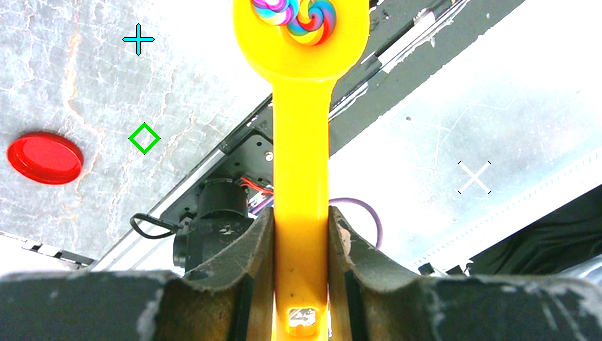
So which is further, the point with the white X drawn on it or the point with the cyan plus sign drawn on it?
The point with the white X drawn on it.

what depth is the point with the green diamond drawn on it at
Approx. 347 mm.

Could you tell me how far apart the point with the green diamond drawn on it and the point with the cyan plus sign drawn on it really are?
Approx. 111 mm.

